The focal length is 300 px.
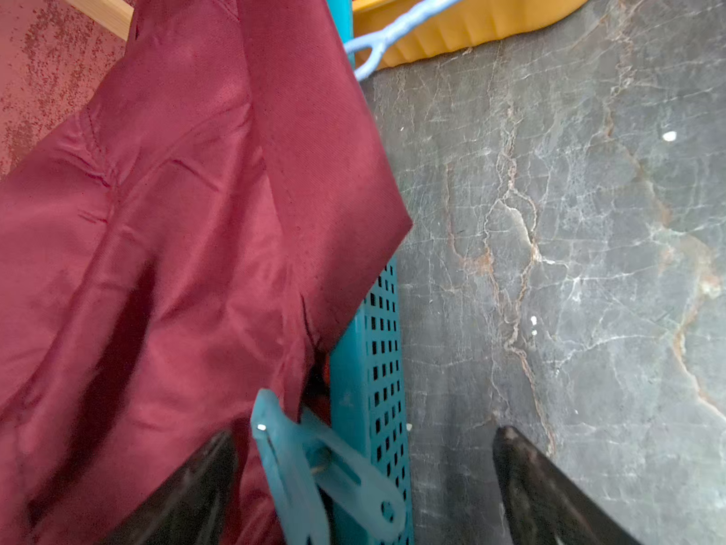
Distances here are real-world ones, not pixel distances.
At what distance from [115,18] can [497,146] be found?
1.406 ft

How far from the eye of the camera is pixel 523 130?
0.584ft

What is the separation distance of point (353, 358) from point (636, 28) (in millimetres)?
210

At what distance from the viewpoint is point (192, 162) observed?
0.12 metres

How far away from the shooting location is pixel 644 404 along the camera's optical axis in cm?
13.5

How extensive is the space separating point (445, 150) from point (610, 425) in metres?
0.17

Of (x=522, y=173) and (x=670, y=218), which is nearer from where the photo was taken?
(x=670, y=218)

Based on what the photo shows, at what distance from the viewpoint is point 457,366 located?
0.18 meters

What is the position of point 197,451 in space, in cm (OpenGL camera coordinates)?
(-4.5, -4.6, -8.4)

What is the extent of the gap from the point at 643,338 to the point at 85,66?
2.178ft

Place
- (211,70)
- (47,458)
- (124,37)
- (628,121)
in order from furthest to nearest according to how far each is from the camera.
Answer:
(124,37), (628,121), (211,70), (47,458)

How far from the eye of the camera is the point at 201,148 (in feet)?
0.40

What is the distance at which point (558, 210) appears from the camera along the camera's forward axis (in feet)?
0.53

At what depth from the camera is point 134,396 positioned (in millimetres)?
103

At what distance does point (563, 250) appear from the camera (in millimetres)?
159

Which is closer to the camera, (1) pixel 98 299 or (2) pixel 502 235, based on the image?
(1) pixel 98 299

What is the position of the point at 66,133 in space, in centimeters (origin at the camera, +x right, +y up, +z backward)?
(-14.6, 6.4, -15.0)

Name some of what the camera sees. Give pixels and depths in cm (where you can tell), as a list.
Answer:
- teal perforated basket (356, 376): 9.7 cm
- light blue wire hanger (385, 42)
- teal clothespin (324, 472)
